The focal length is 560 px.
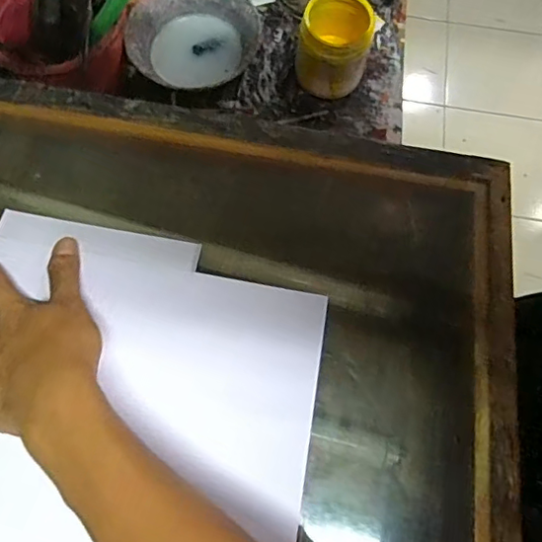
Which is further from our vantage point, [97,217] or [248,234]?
[248,234]

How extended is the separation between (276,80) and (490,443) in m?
0.447

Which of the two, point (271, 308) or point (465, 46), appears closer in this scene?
point (271, 308)

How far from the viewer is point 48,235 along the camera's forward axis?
1.503 feet

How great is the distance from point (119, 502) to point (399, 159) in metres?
0.333

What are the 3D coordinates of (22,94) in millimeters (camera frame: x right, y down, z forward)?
(-223, -160, 482)

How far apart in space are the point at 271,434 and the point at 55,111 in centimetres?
32.4

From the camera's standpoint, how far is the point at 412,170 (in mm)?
488

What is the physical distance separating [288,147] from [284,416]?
21.5cm

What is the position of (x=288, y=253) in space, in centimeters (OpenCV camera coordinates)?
(2.0, -2.5, 61.9)

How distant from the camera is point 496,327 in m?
0.455

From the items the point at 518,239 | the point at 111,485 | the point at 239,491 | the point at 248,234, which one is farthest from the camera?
the point at 518,239

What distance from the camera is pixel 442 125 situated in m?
1.454

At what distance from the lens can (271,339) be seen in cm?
44.9

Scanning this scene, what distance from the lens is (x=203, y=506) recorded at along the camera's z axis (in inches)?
13.26

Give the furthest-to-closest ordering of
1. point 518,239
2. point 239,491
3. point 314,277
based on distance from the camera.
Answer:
1. point 518,239
2. point 314,277
3. point 239,491

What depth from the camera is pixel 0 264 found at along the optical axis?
45.4 centimetres

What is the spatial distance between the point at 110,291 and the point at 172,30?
367 millimetres

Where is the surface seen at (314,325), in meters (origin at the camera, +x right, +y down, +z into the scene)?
(0.034, 0.037, 0.451)

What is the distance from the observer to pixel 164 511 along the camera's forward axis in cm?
32.5

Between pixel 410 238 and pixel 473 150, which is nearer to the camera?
pixel 410 238

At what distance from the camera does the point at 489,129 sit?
4.870ft

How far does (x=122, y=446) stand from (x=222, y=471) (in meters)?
0.109
